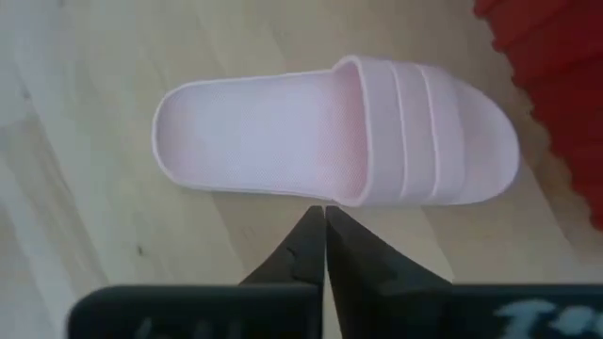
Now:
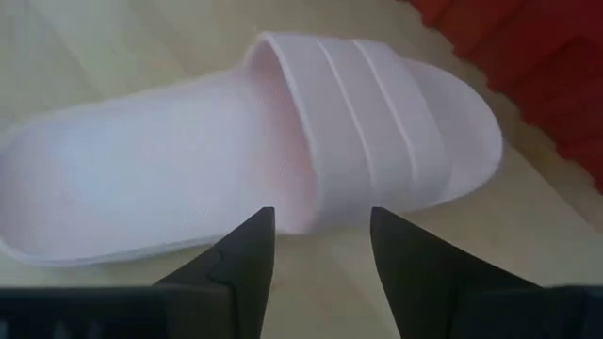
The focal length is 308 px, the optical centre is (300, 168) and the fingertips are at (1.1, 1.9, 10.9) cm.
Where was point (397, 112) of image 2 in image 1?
[438, 139]
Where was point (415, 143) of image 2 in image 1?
[444, 165]
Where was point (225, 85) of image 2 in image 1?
[316, 84]
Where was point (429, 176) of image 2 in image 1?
[445, 189]
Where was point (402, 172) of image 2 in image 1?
[427, 183]
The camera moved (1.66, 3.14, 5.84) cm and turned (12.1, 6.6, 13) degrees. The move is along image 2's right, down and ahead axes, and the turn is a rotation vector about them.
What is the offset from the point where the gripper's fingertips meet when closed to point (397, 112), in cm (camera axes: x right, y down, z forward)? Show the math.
Same point in image 1: (438, 139)
Lens distortion: small
With the camera's turn undone = (438, 139) rotated by (-12.1, -6.6, -13) degrees = (394, 179)
Shift in y = 179 − 112 = 67 px
Pixels from centre = 179 − 168 = 11 px
Depth = (focal length × move down − pixels from centre × move ahead) ÷ shift = (308 × 3.14 − 11 × 5.84) ÷ 67 = (967.12 − 64.24) ÷ 67 = 902.88 ÷ 67 = 13.5 cm
Right of the camera = (x − centre x) × depth ÷ focal length = (397 − 300) × 13.5 ÷ 308 = 4.3 cm
Down from the camera = (y − centre y) × depth ÷ focal length = (112 − 168) × 13.5 ÷ 308 = -2.5 cm
From the fingertips = (right, down, depth) − fingertips = (4.3, -2.5, 13.5) − (1.1, 1.9, 10.9) = (3.2, -4.4, 2.6) cm
If I closed now, would that point be between the fingertips? no
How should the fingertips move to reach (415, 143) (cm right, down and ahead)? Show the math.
Same point in image 1: (444, 165)
Lens distortion: small
With the camera's turn undone = (444, 165) rotated by (-12.1, -6.6, -13) degrees = (407, 201)
Shift in y = 201 − 143 = 58 px
Pixels from centre = 201 − 168 = 33 px
Depth = (focal length × move down − pixels from centre × move ahead) ÷ shift = (308 × 3.14 − 33 × 5.84) ÷ 58 = (967.12 − 192.72) ÷ 58 = 774.4 ÷ 58 = 13.4 cm
Right of the camera = (x − centre x) × depth ÷ focal length = (415 − 300) × 13.4 ÷ 308 = 5.0 cm
Down from the camera = (y − centre y) × depth ÷ focal length = (143 − 168) × 13.4 ÷ 308 = -1.1 cm
From the fingertips = (right, down, depth) − fingertips = (5.0, -1.1, 13.4) − (1.1, 1.9, 10.9) = (3.9, -3.0, 2.5) cm
If I closed now, would that point be between the fingertips? no
